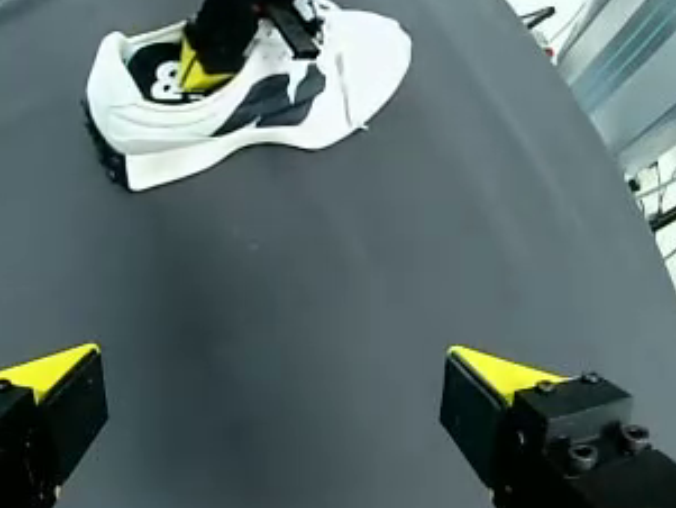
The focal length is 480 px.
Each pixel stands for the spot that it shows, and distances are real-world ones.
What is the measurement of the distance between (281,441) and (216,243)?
155 millimetres

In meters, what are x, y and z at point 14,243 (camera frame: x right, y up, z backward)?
(-0.246, -0.001, -0.304)

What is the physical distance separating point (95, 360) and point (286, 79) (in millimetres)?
275

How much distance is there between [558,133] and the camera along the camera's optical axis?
486 mm

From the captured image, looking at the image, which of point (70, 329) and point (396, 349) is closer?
point (70, 329)

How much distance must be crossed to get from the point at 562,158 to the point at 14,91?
560 millimetres

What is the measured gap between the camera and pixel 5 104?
33.1 cm

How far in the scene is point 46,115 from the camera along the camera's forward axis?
0.340 metres

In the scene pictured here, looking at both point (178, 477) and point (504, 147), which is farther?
point (504, 147)

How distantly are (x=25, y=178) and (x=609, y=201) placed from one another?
0.585m

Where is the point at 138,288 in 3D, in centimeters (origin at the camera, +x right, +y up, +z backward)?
(-14.4, -2.9, -32.5)

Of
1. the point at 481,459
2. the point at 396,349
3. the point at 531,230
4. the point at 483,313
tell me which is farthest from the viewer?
the point at 531,230

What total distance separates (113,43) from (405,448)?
35.7 cm

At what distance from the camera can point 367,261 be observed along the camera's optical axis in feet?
1.243

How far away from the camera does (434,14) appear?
0.496m

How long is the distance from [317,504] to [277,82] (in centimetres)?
30.9

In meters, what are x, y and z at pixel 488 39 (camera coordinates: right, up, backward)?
(0.188, 0.247, -0.507)

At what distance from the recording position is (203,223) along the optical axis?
353 mm

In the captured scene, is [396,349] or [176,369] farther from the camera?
[396,349]

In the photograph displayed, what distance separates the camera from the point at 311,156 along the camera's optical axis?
1.294 feet

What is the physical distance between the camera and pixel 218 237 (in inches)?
13.91

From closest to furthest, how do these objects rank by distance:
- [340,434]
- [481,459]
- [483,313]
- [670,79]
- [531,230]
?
1. [481,459]
2. [340,434]
3. [483,313]
4. [531,230]
5. [670,79]

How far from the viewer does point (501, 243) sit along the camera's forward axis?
41.9 centimetres
